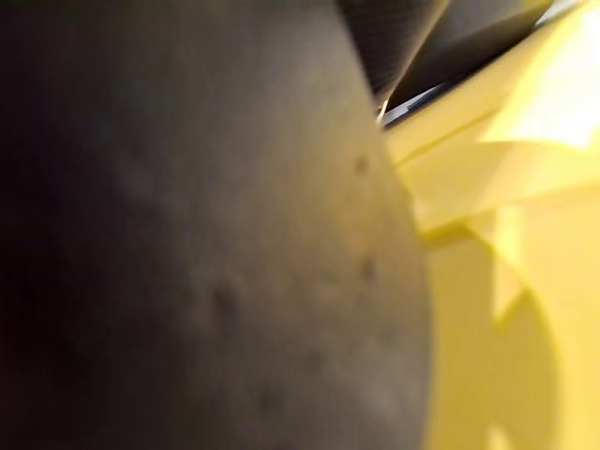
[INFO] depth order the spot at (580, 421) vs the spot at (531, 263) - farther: the spot at (531, 263)
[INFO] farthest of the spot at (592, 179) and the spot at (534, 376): the spot at (592, 179)
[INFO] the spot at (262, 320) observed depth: 0.05 meters
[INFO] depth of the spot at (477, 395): 0.07 meters
